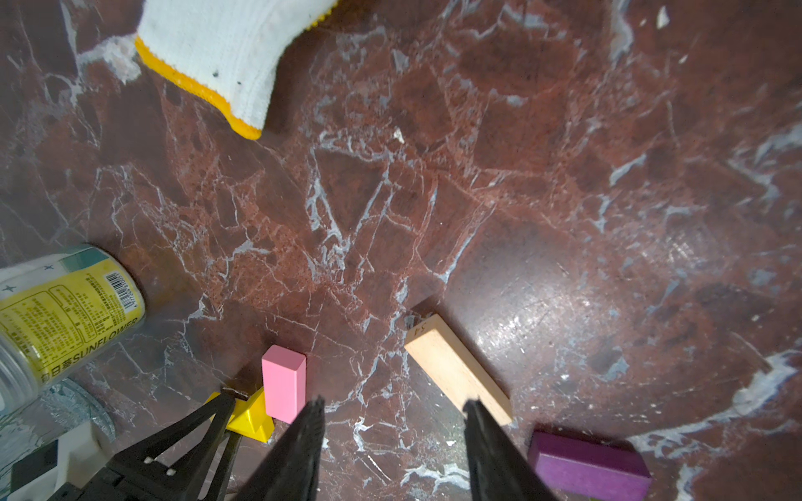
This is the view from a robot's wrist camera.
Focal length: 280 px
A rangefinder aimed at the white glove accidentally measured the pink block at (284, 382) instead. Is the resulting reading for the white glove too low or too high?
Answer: Too high.
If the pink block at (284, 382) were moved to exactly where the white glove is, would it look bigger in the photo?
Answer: Yes.
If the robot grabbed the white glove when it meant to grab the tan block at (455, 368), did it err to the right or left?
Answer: Left.
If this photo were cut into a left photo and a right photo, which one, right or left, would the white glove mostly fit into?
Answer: Left.
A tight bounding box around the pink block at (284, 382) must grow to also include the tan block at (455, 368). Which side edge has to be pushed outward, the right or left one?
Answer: Right.
